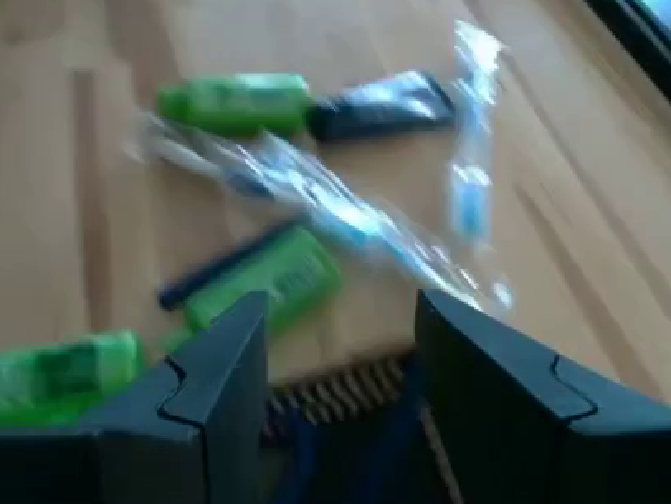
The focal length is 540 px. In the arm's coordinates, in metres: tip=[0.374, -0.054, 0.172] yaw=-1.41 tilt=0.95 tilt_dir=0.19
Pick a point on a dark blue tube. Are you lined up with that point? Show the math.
Dark blue tube: at (380, 108)
Spot straight below the gripper: (337, 453)
Offset right in the picture ≈ 0.035 m
Offset up in the picture ≈ 0.204 m
Picture right, in the arm's axes = (cos(yaw), sin(yaw)) = (cos(-1.41), sin(-1.41)) = (0.160, -0.987)
Picture up, in the arm's axes = (-sin(yaw), cos(yaw)) = (0.987, 0.160)
Move = offset right × picture right + offset up × picture up = 0.035 × (0.160, -0.987) + 0.204 × (0.987, 0.160) = (0.207, -0.002) m
New position = tip + move = (0.374, -0.054) + (0.207, -0.002) = (0.581, -0.056) m
Distance to move = √(0.207² + (-0.002)²) = 0.207 m
Lined up (within 0.02 m)? 0.207 ≥ 0.02, so no
